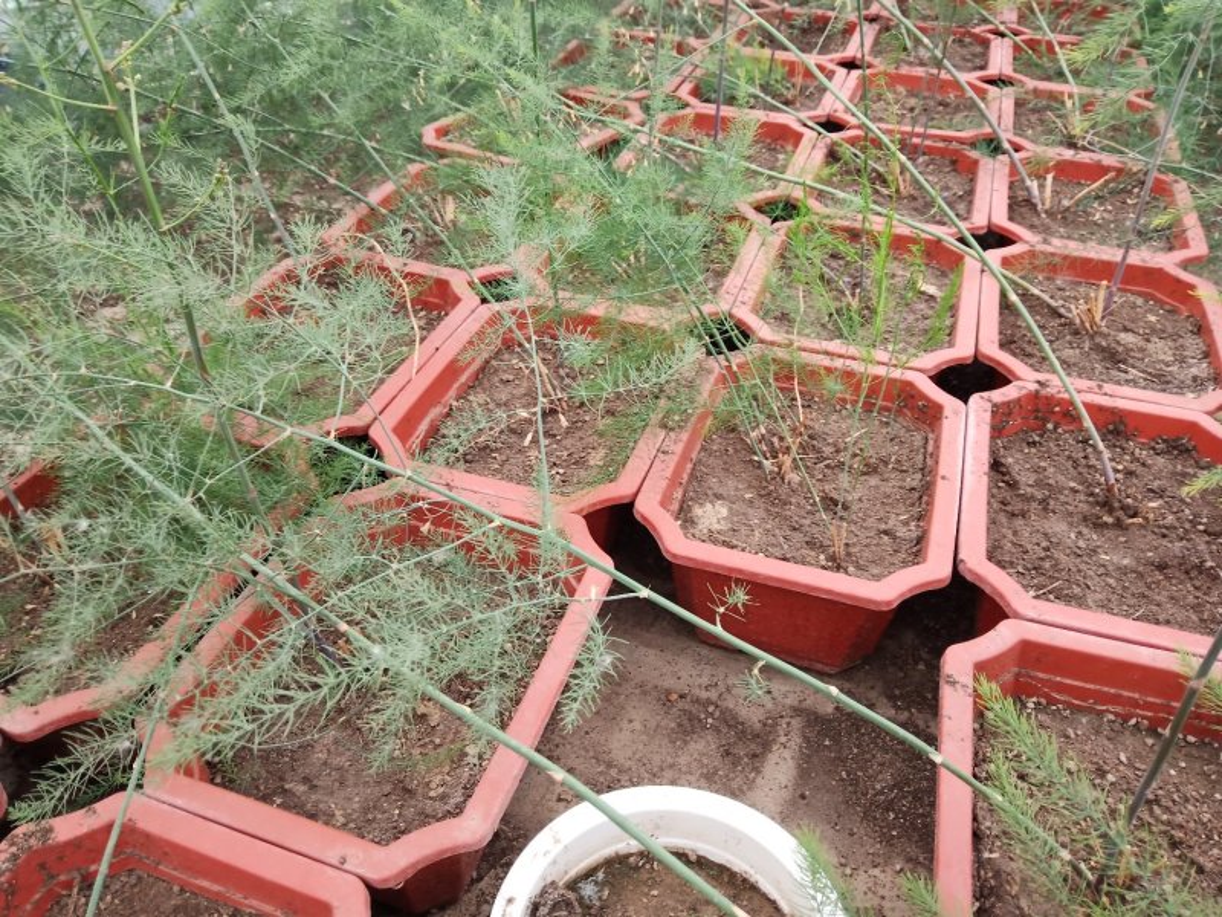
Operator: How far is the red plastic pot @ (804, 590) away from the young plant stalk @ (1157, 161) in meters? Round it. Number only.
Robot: 0.7
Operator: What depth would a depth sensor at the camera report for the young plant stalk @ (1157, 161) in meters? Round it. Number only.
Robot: 1.6
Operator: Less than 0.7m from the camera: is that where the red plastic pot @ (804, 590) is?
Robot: no
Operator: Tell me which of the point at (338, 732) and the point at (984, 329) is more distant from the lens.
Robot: point at (984, 329)
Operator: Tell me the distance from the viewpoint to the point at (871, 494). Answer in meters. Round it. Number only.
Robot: 1.6
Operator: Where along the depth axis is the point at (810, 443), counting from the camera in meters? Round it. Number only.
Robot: 1.7
